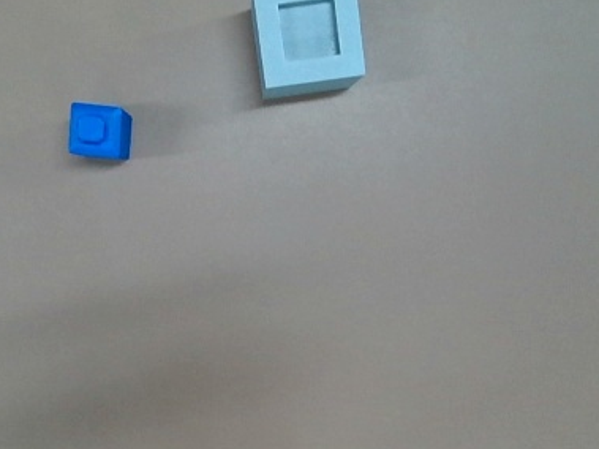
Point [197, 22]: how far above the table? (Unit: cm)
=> 0.0
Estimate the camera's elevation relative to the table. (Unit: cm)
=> 63.2
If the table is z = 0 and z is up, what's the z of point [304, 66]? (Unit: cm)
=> 7.5
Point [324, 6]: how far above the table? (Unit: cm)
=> 7.1
